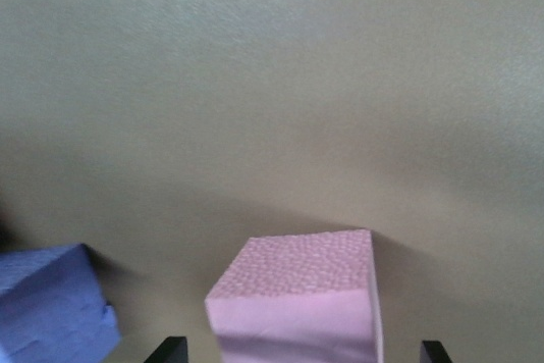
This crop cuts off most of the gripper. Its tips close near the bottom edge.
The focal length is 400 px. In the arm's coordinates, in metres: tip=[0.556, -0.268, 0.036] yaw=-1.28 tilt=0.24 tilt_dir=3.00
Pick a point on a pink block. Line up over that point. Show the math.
Pink block: pixel (301, 330)
Where the gripper would land: (304, 360)
Gap right in the picture ≈ 0.002 m
Gap up in the picture ≈ 0.025 m
Picture right, in the arm's axes = (cos(yaw), sin(yaw)) = (cos(-1.28), sin(-1.28)) = (0.287, -0.958)
Picture up, in the arm's axes = (-sin(yaw), cos(yaw)) = (0.958, 0.287)
Move = gap right · picture right + gap up · picture up = 0.002 · (0.287, -0.958) + 0.025 · (0.958, 0.287) = (0.025, 0.005) m
Target = tip + move = (0.556, -0.268) + (0.025, 0.005) = (0.581, -0.263) m
Length of the move = √(0.025² + 0.005²) = 0.025 m
Already lined up (within 0.02 m)? 0.025 ≥ 0.02, so no
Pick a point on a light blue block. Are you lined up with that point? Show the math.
Light blue block: pixel (51, 319)
Where the gripper would land: (304, 360)
Gap right in the picture ≈ -0.123 m
Gap up in the picture ≈ 0.008 m
Picture right, in the arm's axes = (cos(yaw), sin(yaw)) = (cos(-1.28), sin(-1.28)) = (0.287, -0.958)
Picture up, in the arm's axes = (-sin(yaw), cos(yaw)) = (0.958, 0.287)
Move = gap right · picture right + gap up · picture up = -0.123 · (0.287, -0.958) + 0.008 · (0.958, 0.287) = (-0.028, 0.120) m
Target = tip + move = (0.556, -0.268) + (-0.028, 0.120) = (0.528, -0.148) m
Length of the move = √((-0.028)² + 0.120²) = 0.123 m
Lined up (within 0.02 m)? 0.123 ≥ 0.02, so no
